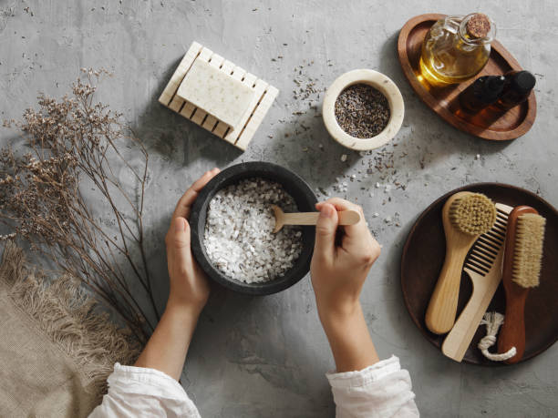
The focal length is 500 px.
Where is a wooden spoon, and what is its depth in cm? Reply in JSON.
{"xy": [310, 218], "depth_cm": 53.9}
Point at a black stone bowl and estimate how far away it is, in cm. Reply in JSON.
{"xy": [235, 177], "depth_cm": 58.1}
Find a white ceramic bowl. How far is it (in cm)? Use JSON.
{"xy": [377, 85], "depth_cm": 61.5}
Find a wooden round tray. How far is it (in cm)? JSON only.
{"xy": [450, 94], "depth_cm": 65.3}
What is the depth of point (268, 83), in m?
0.661
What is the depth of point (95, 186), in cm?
64.7
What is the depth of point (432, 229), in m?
0.639
